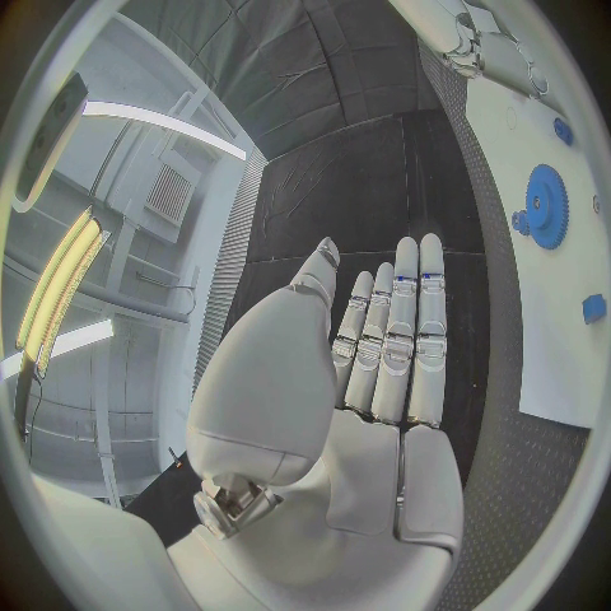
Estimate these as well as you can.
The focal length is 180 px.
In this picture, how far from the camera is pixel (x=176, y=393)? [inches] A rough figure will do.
Its depth is about 54in.
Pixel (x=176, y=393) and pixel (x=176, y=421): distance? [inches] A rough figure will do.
They're about 10in apart.
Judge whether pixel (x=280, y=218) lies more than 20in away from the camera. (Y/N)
Y.
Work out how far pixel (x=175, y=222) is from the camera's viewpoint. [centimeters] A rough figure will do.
Looks like 149cm.
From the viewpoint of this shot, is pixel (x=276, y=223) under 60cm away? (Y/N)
N.
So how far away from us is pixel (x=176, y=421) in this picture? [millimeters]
1316mm, roughly.
